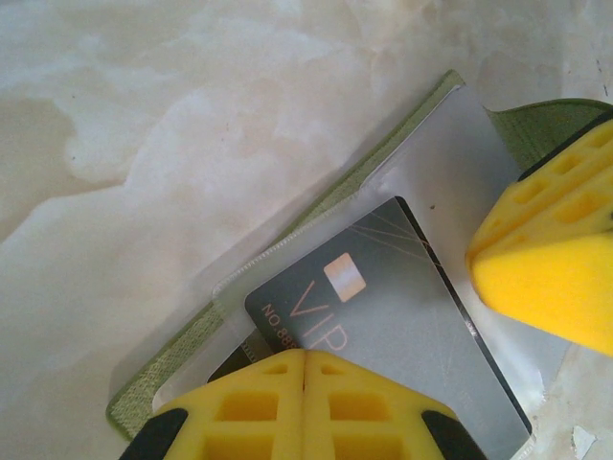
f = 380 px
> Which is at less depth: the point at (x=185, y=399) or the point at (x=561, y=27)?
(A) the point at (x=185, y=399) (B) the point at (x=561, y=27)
A
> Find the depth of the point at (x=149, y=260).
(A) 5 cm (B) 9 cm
B
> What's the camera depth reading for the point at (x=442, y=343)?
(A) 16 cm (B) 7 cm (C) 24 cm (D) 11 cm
D
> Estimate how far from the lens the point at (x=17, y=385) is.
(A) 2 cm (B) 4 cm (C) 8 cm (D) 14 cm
C
